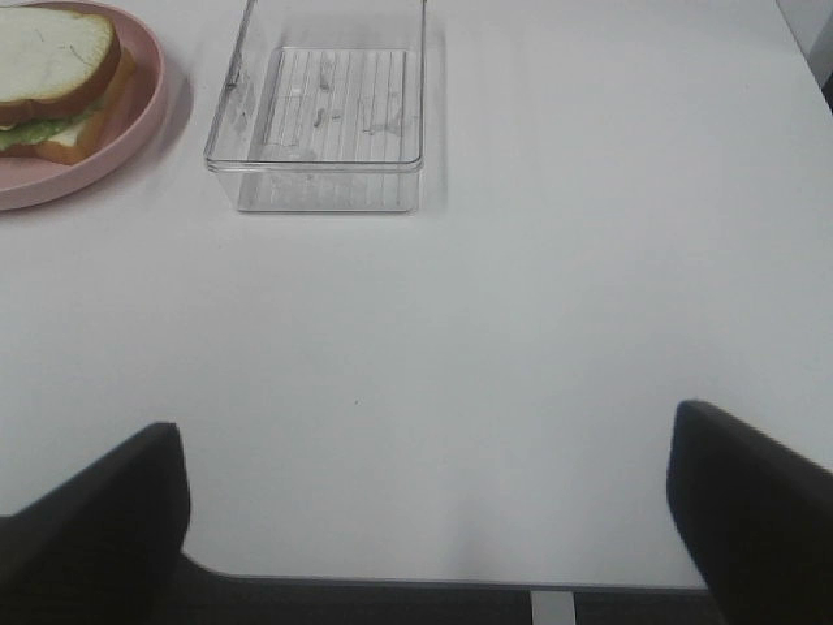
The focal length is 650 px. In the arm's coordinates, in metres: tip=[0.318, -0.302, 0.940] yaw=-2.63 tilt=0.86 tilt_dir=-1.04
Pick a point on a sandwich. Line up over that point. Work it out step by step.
Sandwich: pixel (59, 81)
Spot straight below the gripper: (413, 567)
Offset right in the image: about -0.234 m
Offset up in the image: about 0.299 m
Image right, in the arm's axes = (cos(yaw), sin(yaw)) = (cos(-2.63), sin(-2.63)) = (-0.872, -0.490)
Image up, in the arm's axes = (-sin(yaw), cos(yaw)) = (0.490, -0.872)
Move = offset right * image right + offset up * image up = -0.234 * (-0.872, -0.490) + 0.299 * (0.490, -0.872) = (0.351, -0.146) m
Target = tip + move = (0.318, -0.302) + (0.351, -0.146) = (0.669, -0.448) m
Distance to move = sqrt(0.351^2 + (-0.146)^2) = 0.380 m
Already lined up (within 0.02 m)? 0.380 >= 0.02, so no
